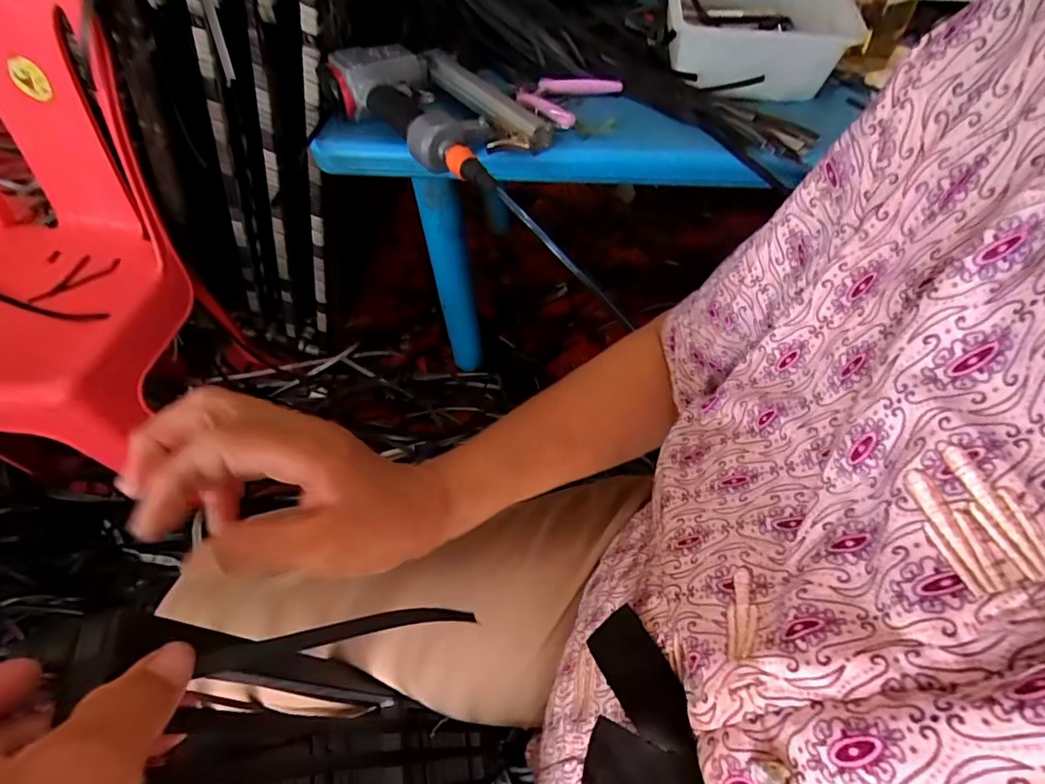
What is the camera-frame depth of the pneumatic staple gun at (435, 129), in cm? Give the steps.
Edges: (327, 57), (549, 144)
Real size parallel to the image plane ≈ 26.0 cm
Apparent size = √((549 - 327)² + (144 - 57)²) = 238 px
Focal length ≈ 520 px
Distance = focal length × real size / apparent size = 520 × 26.0 / 238 = 56.8 cm
